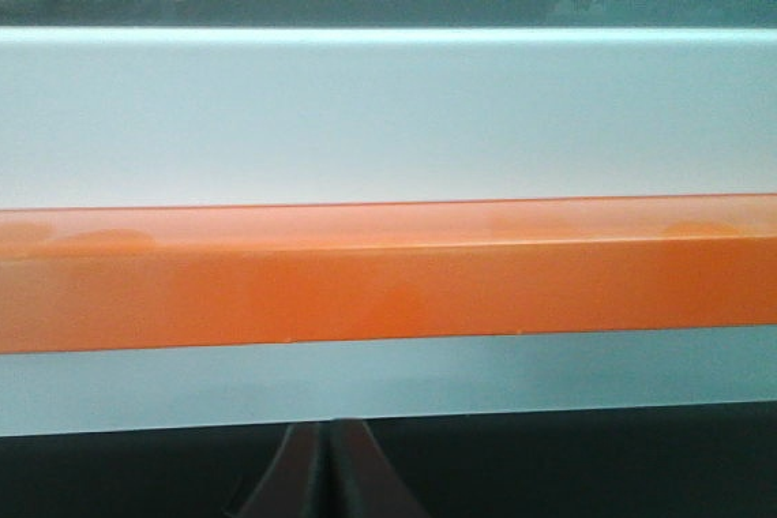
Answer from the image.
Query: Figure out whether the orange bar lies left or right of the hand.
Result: left
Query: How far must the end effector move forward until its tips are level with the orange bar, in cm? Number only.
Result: 2.3
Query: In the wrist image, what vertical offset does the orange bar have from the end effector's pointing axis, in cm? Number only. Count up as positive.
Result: 2.7
